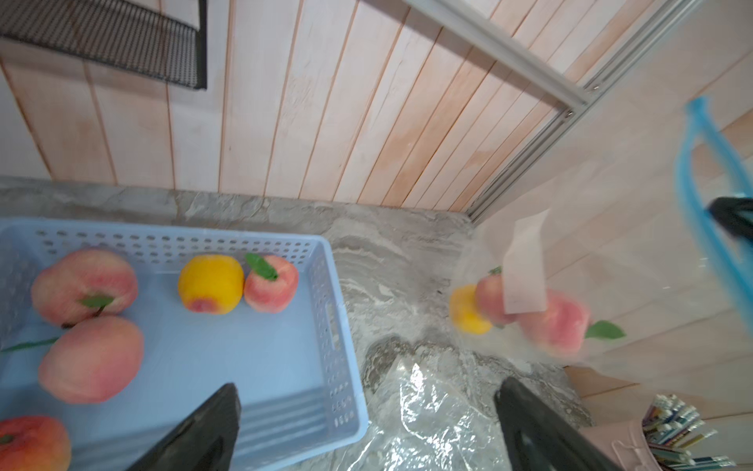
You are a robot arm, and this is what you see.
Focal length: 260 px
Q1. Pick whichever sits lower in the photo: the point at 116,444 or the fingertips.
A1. The point at 116,444

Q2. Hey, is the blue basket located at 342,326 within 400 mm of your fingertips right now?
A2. Yes

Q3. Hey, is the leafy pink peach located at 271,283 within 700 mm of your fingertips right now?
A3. Yes

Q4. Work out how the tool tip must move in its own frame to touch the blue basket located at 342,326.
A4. 35 mm left, 156 mm down, 193 mm forward

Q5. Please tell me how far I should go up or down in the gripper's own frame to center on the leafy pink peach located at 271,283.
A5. 116 mm down

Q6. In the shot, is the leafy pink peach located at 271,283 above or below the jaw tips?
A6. Above

